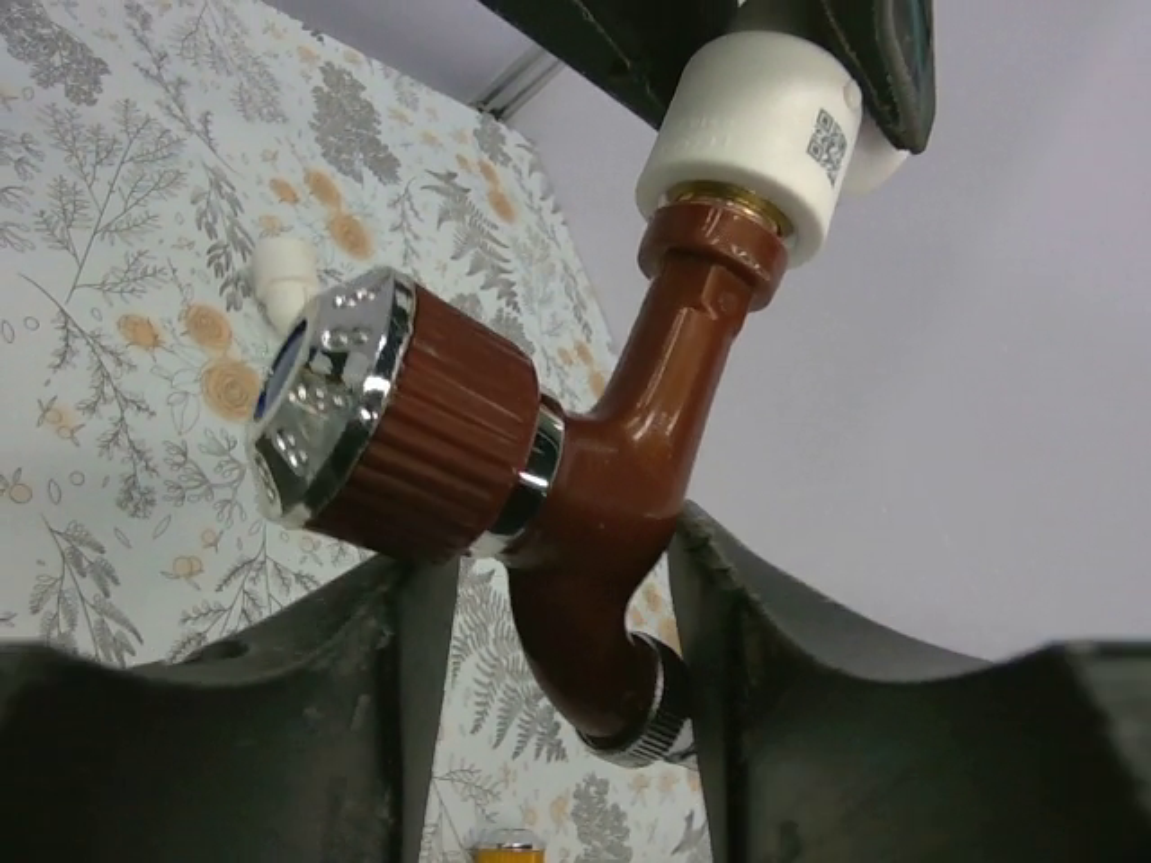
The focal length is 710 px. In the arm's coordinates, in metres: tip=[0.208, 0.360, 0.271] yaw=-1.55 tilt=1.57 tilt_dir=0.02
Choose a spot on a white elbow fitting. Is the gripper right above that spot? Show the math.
White elbow fitting: at (765, 112)
Where the gripper would land: (562, 517)
Gap right in the image ≈ -0.028 m, ignoring height (the point only appears right of the landing spot because of the viewpoint)
Gap up in the image ≈ 0.039 m
Image right, in the arm's axes = (cos(yaw), sin(yaw)) = (cos(-1.55), sin(-1.55)) = (0.021, -1.000)
Image up, in the arm's axes = (-sin(yaw), cos(yaw)) = (1.000, 0.021)
Move = gap right · image right + gap up · image up = -0.028 · (0.021, -1.000) + 0.039 · (1.000, 0.021) = (0.038, 0.029) m
Target = tip + move = (0.208, 0.360) + (0.038, 0.029) = (0.246, 0.389) m
Length of the move = √(0.038² + 0.029²) = 0.048 m
Lined up (within 0.02 m)? 0.048 ≥ 0.02, so no
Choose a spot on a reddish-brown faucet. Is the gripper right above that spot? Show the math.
Reddish-brown faucet: at (401, 444)
Where the gripper would land: (562, 517)
Gap right in the image ≈ -0.055 m
Gap up in the image ≈ -0.024 m, ignoring height (the point only appears above the landing spot because of the viewpoint)
Image right, in the arm's axes = (cos(yaw), sin(yaw)) = (cos(-1.55), sin(-1.55)) = (0.021, -1.000)
Image up, in the arm's axes = (-sin(yaw), cos(yaw)) = (1.000, 0.021)
Move = gap right · image right + gap up · image up = -0.055 · (0.021, -1.000) + (-0.024) · (1.000, 0.021) = (-0.025, 0.054) m
Target = tip + move = (0.208, 0.360) + (-0.025, 0.054) = (0.183, 0.414) m
Length of the move = √((-0.025)² + 0.054²) = 0.060 m
Lined up (within 0.02 m)? 0.060 ≥ 0.02, so no
